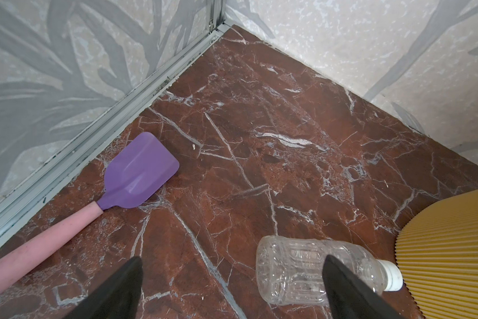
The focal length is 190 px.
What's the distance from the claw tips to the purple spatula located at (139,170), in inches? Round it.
approx. 8 inches
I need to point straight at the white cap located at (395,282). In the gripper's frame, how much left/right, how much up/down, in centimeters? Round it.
19 centimeters to the right and 13 centimeters down
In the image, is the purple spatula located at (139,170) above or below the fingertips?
above
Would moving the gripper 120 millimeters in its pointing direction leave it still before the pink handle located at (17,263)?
no
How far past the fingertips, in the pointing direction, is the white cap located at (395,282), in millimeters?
approx. 71 millimeters
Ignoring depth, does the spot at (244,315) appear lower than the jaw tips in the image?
yes
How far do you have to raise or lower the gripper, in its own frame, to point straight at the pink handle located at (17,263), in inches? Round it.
3 inches down
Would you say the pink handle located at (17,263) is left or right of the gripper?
left
